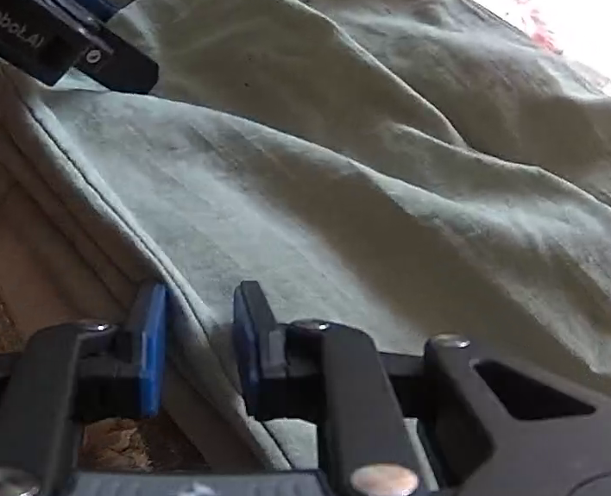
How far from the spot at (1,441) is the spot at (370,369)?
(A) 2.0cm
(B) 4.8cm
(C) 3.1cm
(B) 4.8cm
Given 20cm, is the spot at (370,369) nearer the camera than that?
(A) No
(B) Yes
(B) Yes
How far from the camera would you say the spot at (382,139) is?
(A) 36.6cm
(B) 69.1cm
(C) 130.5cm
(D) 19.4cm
(D) 19.4cm
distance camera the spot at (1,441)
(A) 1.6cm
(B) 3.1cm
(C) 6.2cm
(C) 6.2cm
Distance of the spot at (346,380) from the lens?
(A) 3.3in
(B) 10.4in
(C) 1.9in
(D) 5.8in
(A) 3.3in
